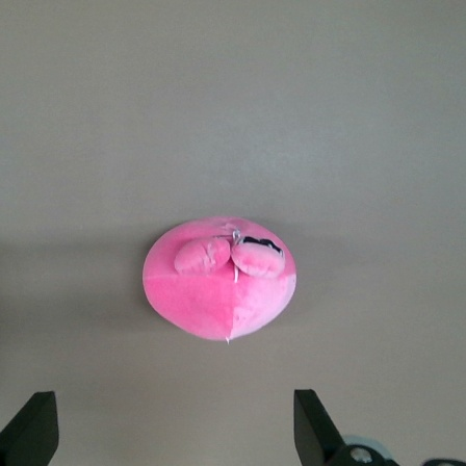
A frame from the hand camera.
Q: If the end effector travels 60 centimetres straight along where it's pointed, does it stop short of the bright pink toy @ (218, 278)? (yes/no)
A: No.
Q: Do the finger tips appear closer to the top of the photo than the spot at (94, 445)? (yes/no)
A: Yes.
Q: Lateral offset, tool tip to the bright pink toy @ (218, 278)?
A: Right: 3.1 centimetres.
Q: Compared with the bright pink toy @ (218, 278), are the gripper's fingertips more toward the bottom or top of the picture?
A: Bottom.
